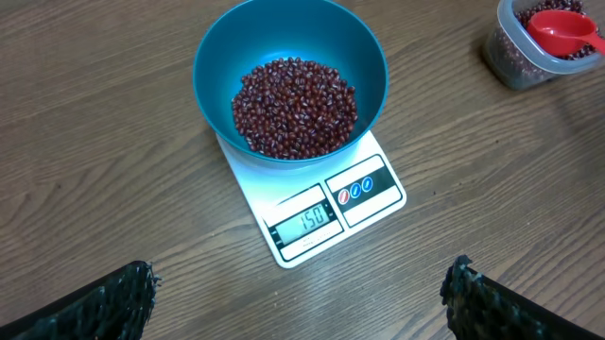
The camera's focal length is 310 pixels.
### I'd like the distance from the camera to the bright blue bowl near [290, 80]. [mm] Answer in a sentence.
The camera sees the bright blue bowl near [290, 80] at a depth of 318 mm.

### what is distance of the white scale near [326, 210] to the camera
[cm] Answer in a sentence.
The white scale near [326, 210] sits 31.8 cm from the camera.

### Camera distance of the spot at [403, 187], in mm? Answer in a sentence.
The spot at [403, 187] sits 348 mm from the camera.

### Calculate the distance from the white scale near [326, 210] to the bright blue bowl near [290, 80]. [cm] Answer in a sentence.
Taking depth into account, the white scale near [326, 210] and the bright blue bowl near [290, 80] are 13.9 cm apart.

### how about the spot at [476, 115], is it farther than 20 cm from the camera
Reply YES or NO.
YES

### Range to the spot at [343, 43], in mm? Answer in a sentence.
In this image, the depth of the spot at [343, 43] is roughly 312 mm.

